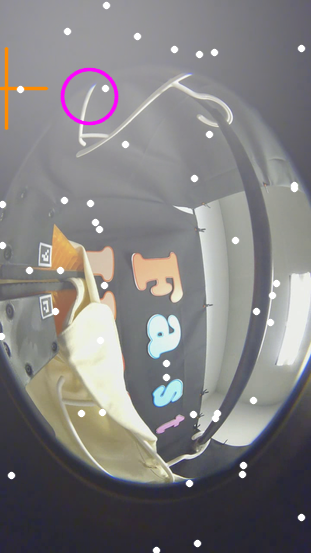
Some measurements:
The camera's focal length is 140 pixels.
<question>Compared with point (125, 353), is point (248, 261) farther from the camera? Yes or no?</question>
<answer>yes</answer>
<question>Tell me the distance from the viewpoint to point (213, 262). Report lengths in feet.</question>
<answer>4.2 ft or so.</answer>
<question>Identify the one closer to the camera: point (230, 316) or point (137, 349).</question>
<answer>Should be point (137, 349).</answer>
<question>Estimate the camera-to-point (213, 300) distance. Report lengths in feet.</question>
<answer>4.2 ft, roughly.</answer>
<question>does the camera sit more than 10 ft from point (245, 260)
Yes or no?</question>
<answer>no</answer>
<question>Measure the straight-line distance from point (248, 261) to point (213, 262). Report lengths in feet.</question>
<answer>Somewhere around 1.7 ft.</answer>
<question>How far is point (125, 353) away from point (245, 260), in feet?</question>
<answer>Roughly 5.2 ft.</answer>
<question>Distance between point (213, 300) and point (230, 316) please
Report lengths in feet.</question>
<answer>1.8 ft</answer>
